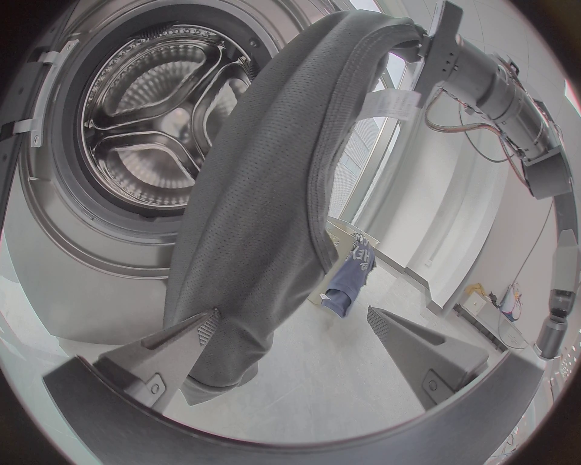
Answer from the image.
### Which one is farther, camera-wise: the surface at (198,142) or the surface at (347,167)?
A: the surface at (347,167) B: the surface at (198,142)
A: the surface at (347,167)

### Which one is farther, camera-wise: the surface at (398,131) or the surface at (324,358)?
A: the surface at (324,358) B: the surface at (398,131)
B: the surface at (398,131)

### Which one is farther, camera-wise: the surface at (420,241) or the surface at (342,254)?
A: the surface at (342,254) B: the surface at (420,241)
B: the surface at (420,241)

### The surface at (387,359) — depth?
A: 9.1 inches B: 18.7 inches C: 38.3 inches
B: 18.7 inches

### Determine the distance from the surface at (342,254) to the surface at (198,142).
A: 39.4 inches B: 23.4 inches
B: 23.4 inches

